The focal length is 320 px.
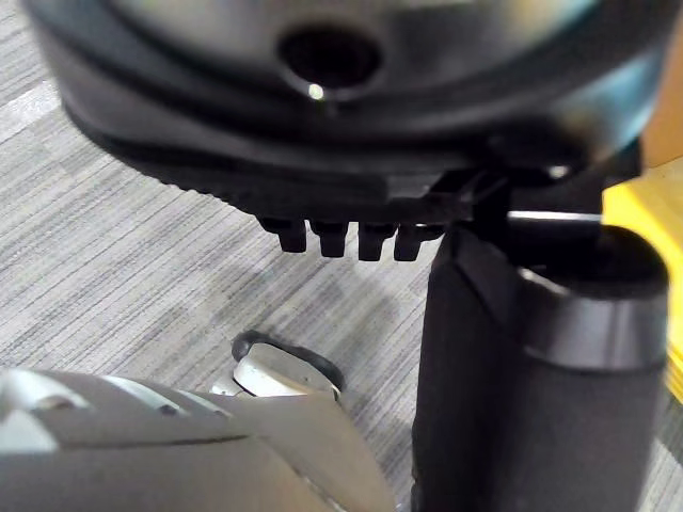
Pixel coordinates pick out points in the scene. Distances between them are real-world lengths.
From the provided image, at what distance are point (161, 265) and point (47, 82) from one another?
0.381 metres

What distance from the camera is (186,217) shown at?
1.780 ft

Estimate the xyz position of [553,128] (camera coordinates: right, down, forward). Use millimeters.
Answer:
(28, -20, 44)

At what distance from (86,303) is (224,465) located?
571mm

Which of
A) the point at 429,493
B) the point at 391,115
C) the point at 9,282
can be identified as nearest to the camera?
the point at 391,115

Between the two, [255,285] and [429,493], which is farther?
[255,285]

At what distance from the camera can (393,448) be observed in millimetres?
561

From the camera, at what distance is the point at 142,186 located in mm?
537

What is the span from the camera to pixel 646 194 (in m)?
0.479

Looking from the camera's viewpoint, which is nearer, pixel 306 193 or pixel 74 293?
pixel 306 193

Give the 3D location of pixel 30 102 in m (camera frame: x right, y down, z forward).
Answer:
(-0.553, -0.291, 0.523)

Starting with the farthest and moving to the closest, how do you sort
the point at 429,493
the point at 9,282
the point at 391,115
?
the point at 9,282, the point at 429,493, the point at 391,115

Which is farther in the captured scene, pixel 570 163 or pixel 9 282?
pixel 9 282

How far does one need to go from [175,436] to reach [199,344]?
48.6 cm

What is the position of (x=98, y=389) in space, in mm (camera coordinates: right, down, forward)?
(-76, 34, 94)

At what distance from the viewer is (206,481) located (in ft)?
0.267

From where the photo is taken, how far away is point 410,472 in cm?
56.3

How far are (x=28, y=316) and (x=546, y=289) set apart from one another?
699 millimetres

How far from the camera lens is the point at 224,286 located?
0.541m

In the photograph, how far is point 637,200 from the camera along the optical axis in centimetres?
47.5

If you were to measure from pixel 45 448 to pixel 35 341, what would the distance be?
614 mm

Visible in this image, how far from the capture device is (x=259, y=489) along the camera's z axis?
3.69 inches
